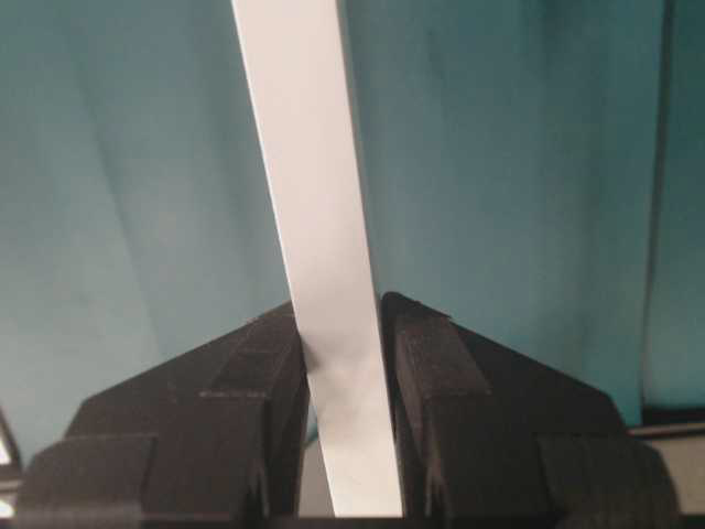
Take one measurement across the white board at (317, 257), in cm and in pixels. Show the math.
Actual size ~ 1.5 cm
Edge pixels: (285, 262), (368, 251)
Size in pixels = sqrt((368 - 285)**2 + (262 - 251)**2) = 84 px
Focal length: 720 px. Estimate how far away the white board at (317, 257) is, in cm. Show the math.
Distance = focal length * actual size / size in pixels = 720 * 1.5 / 84 = 12.9 cm
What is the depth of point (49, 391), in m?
0.526
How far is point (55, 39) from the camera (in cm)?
41.0
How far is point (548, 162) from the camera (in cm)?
42.9
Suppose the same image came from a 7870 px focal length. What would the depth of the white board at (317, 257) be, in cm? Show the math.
Distance = focal length * actual size / size in pixels = 7870 * 1.5 / 84 = 140.5 cm
